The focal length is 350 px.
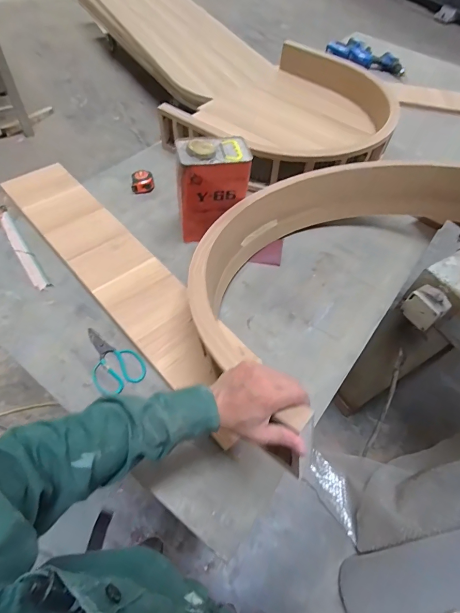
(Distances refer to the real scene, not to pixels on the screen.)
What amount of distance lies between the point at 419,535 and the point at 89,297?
1112 mm

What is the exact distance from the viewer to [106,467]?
1.270ft

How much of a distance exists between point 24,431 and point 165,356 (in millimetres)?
409

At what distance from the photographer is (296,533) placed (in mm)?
1275

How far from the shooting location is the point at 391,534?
3.542 ft

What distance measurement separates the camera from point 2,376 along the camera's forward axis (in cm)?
151.0

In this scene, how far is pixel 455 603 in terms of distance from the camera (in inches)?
35.84

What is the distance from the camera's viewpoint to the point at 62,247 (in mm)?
912

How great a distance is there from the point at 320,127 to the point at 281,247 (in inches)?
39.15

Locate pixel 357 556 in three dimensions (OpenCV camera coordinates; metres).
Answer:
(0.427, 0.836, 1.175)

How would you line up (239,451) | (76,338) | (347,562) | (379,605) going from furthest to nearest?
(347,562), (379,605), (76,338), (239,451)

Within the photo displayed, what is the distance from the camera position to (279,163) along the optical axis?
104.7 centimetres

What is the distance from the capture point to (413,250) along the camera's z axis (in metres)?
1.052

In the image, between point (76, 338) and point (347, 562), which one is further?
point (347, 562)

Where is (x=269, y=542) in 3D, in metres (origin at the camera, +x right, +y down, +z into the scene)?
(0.141, 0.841, 1.252)

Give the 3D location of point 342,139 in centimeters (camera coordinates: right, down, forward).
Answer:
(52.8, -78.5, 165.2)

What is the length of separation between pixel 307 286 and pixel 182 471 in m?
0.544

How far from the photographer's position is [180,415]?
0.419 m

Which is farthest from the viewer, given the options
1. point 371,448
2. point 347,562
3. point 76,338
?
point 371,448

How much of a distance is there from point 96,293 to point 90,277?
49 mm

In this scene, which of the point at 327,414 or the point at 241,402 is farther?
the point at 327,414

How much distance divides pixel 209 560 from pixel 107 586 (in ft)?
3.660

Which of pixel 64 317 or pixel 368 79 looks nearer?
pixel 64 317
